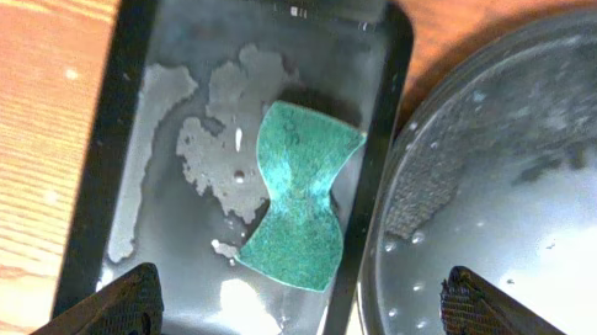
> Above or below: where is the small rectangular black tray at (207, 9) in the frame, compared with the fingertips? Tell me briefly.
In the frame, the small rectangular black tray at (207, 9) is above the fingertips.
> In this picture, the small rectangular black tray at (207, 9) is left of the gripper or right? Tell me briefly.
left
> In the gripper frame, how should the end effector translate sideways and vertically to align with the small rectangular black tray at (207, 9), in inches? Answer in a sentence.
Go 2.7 in to the left and 1.3 in up.
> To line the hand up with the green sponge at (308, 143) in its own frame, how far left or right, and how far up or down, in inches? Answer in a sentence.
Aligning the claw with the green sponge at (308, 143) in the gripper's frame takes 0.2 in to the right and 1.6 in down.
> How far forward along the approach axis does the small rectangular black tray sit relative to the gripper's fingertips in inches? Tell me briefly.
9.1 in from the fingertips.
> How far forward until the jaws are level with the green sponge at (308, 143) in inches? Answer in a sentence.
That'd be 6.4 in.
